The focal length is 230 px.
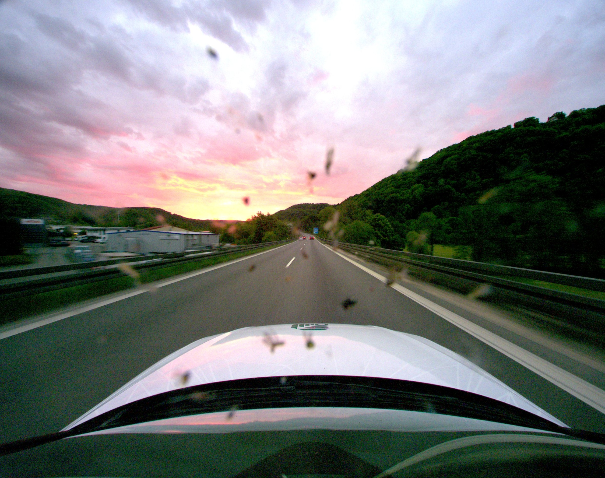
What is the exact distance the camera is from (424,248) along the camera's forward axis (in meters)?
53.7

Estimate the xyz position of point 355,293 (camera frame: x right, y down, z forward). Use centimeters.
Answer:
(137, 153, 632)

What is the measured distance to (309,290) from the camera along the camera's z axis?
6.67 m

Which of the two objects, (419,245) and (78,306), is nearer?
(78,306)

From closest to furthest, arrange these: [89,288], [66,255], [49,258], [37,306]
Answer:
[37,306]
[89,288]
[49,258]
[66,255]

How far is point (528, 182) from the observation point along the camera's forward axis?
4423 centimetres

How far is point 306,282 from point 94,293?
605 centimetres

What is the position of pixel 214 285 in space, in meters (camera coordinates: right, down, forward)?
(-3.13, 1.59, 7.70)

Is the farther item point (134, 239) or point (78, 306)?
point (134, 239)

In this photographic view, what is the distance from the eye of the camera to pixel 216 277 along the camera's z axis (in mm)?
8989

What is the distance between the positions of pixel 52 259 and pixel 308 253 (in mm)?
47964

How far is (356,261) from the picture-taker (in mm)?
14445

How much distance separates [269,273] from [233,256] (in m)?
8.50

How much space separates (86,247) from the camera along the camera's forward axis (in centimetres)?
4575

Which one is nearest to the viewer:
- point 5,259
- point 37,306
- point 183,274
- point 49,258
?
point 37,306

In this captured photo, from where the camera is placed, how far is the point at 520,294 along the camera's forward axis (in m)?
4.12

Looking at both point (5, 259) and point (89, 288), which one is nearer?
point (89, 288)

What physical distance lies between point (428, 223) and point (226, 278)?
2628 inches

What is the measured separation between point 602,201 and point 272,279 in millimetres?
62826

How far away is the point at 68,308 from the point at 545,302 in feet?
31.0

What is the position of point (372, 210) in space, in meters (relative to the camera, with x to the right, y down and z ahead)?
(22.04, -8.95, 75.55)

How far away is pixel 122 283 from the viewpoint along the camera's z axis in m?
7.11

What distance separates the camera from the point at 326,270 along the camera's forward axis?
1075cm
